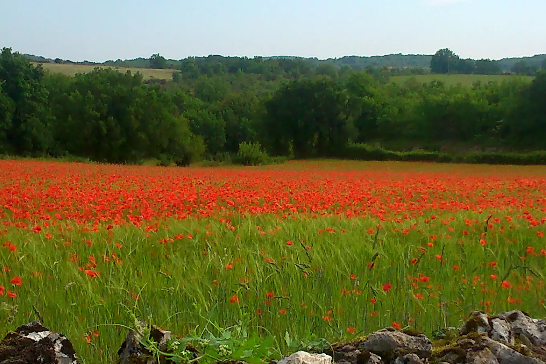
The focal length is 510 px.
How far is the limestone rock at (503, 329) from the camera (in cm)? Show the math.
Edges: (502, 319), (502, 342)
Actual size ≈ 9.7 cm
Apparent size = 342 − 319 = 23 px
Depth = focal length × actual size ÷ apparent size = 510 × 9.7 ÷ 23 = 215.1 cm
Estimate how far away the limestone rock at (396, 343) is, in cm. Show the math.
Edges: (363, 341), (431, 344)
Actual size ≈ 25.1 cm
Apparent size = √((431 − 363)² + (344 − 341)²) = 68 px
Depth = focal length × actual size ÷ apparent size = 510 × 25.1 ÷ 68 = 188.2 cm
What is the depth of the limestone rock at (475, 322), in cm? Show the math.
Edges: (460, 328), (490, 328)
Actual size ≈ 12.6 cm
Apparent size = 490 − 460 = 30 px
Depth = focal length × actual size ÷ apparent size = 510 × 12.6 ÷ 30 = 214.2 cm
